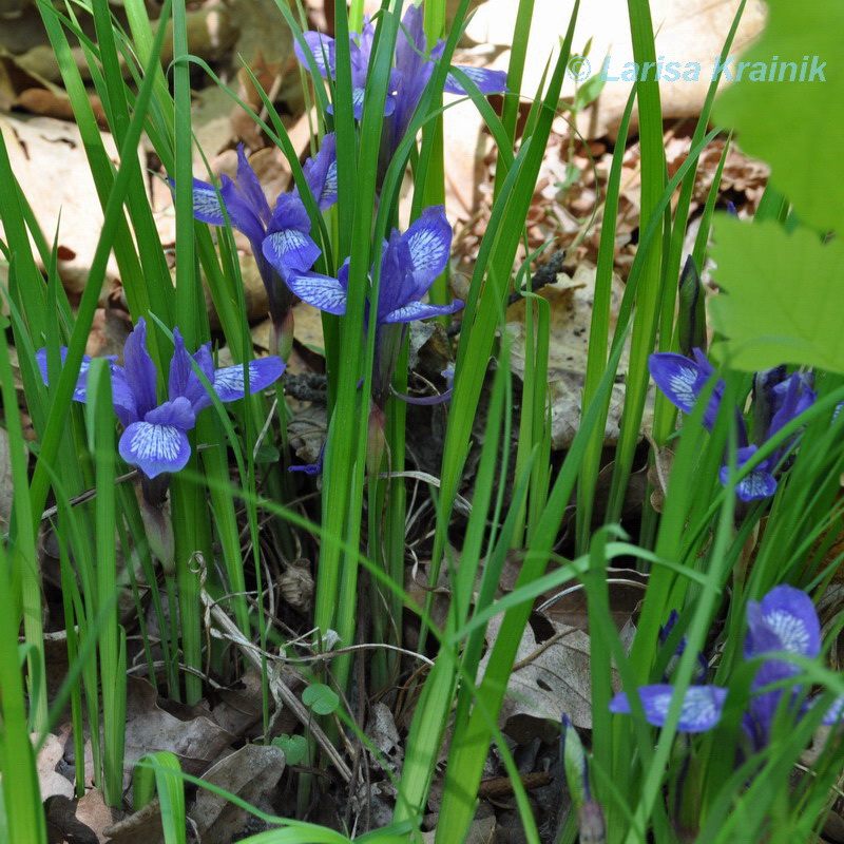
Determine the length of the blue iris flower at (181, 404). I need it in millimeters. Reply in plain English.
The length of the blue iris flower at (181, 404) is about 45 mm.
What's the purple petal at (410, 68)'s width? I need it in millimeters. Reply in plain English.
For the purple petal at (410, 68), the width is 8 mm.
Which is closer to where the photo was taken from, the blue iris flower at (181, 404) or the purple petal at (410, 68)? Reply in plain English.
Comparing the blue iris flower at (181, 404) with the purple petal at (410, 68), the nearer to the camera is the blue iris flower.
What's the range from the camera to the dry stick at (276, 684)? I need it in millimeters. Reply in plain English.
From the look of it, the dry stick at (276, 684) is 269 mm from the camera.
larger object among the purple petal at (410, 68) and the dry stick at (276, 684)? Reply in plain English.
In actual size, the bigger of the dry stick at (276, 684) and the purple petal at (410, 68) is the dry stick.
